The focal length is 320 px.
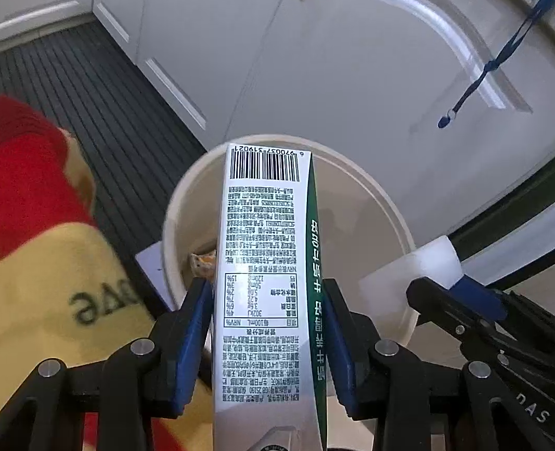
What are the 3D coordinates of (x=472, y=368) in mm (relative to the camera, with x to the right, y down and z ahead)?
(53, 39, 69)

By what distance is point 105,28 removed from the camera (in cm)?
96.5

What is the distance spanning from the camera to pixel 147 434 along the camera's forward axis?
0.178 feet

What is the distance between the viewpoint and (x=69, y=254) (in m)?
0.148

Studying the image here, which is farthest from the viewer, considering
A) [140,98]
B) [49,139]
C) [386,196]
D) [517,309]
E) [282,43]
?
[140,98]

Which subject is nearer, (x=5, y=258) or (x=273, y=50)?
(x=5, y=258)

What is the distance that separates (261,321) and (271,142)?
0.272 metres

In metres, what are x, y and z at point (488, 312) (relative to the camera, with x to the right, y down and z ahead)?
(0.132, 0.055, 0.163)

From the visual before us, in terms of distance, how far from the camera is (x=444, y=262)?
0.562ft

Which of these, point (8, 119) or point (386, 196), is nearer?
point (8, 119)

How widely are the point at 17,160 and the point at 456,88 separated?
451mm

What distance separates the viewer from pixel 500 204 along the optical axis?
35.6 centimetres

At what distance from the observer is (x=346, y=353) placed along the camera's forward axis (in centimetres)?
8.2

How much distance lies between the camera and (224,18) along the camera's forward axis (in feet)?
1.730

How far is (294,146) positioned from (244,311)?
0.284m

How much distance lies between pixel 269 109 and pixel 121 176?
428 millimetres

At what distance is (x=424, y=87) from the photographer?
0.360m

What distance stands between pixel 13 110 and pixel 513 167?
0.528m

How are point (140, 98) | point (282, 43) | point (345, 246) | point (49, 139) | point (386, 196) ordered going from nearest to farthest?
1. point (49, 139)
2. point (386, 196)
3. point (345, 246)
4. point (282, 43)
5. point (140, 98)

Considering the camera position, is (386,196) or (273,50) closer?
(386,196)

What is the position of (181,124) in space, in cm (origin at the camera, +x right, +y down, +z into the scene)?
(-27.8, -29.5, 87.0)

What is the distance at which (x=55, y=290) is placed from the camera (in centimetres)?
13.5

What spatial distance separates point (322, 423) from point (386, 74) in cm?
42.6
